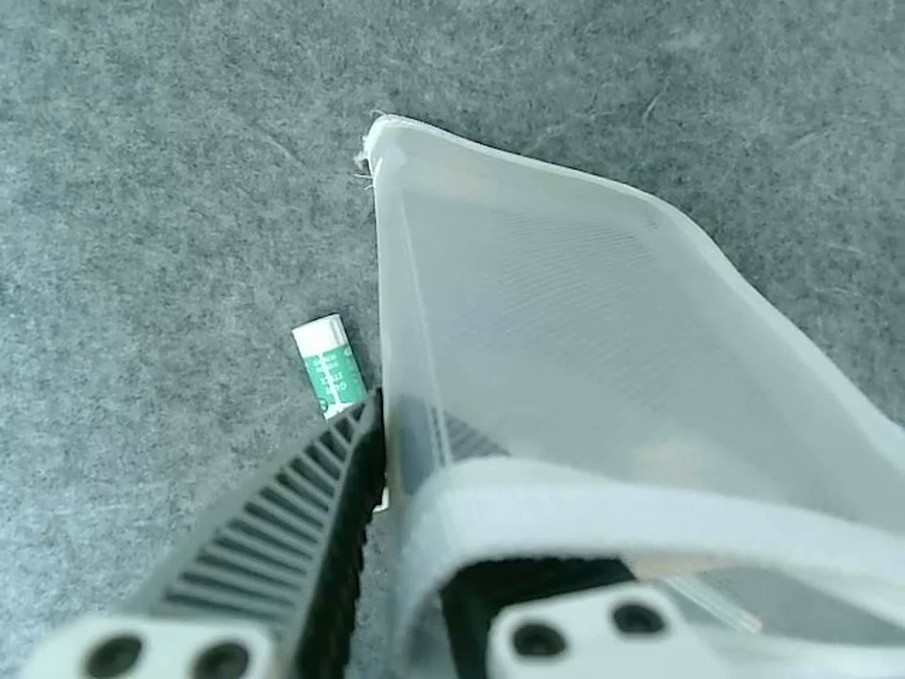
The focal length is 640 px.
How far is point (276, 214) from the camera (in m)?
0.251
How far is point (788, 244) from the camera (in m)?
0.271
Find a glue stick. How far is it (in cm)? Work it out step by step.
Pixel: (330, 368)
Edge pixels: (308, 374), (353, 357)
Size in the image = sqrt((353 - 308)^2 + (374 - 357)^2) = 48 px
Real size ≈ 1.9 cm
Depth = focal length * real size / size in the image = 640 * 1.9 / 48 = 25.3 cm
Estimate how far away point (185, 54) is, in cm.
24.3
